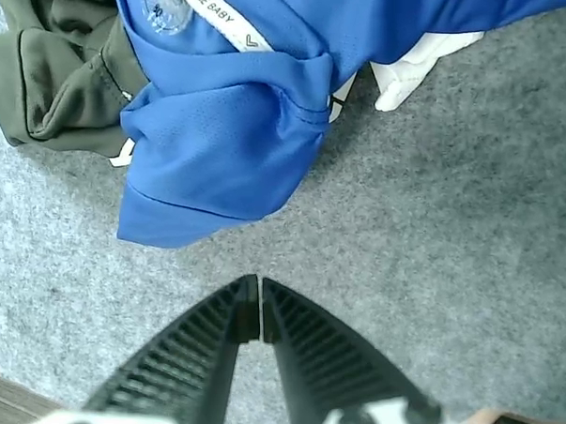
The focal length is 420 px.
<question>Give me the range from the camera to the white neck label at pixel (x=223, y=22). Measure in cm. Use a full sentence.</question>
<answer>From the viewpoint of this photo, the white neck label at pixel (x=223, y=22) is 16.1 centimetres away.</answer>
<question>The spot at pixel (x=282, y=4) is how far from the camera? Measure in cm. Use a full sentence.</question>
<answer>The camera depth at the spot at pixel (x=282, y=4) is 16.1 centimetres.</answer>
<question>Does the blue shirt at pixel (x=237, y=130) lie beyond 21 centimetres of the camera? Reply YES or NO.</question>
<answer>NO</answer>
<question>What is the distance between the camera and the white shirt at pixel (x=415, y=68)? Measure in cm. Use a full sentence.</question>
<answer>Along the camera's viewing axis, the white shirt at pixel (x=415, y=68) is 19.6 centimetres out.</answer>
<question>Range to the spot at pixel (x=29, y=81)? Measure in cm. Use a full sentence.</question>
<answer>The spot at pixel (x=29, y=81) is at a depth of 21.7 centimetres.</answer>
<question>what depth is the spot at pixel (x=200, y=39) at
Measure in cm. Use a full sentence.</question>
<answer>From the viewpoint of this photo, the spot at pixel (x=200, y=39) is 16.2 centimetres away.</answer>
